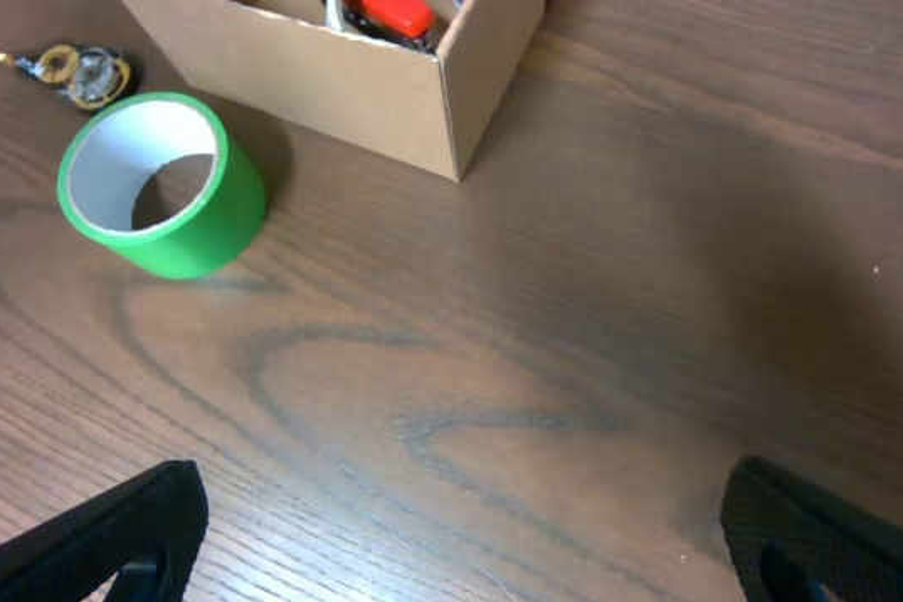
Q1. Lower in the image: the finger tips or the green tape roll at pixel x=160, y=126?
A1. The finger tips are lower in the image.

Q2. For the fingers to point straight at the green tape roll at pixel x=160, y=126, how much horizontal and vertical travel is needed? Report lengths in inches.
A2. It needs 6.7 inches left and 1.3 inches up.

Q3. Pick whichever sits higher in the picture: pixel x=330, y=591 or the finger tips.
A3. In the picture, the finger tips appear higher than pixel x=330, y=591.

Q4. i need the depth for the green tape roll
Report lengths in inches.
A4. Maybe 12.0 inches.

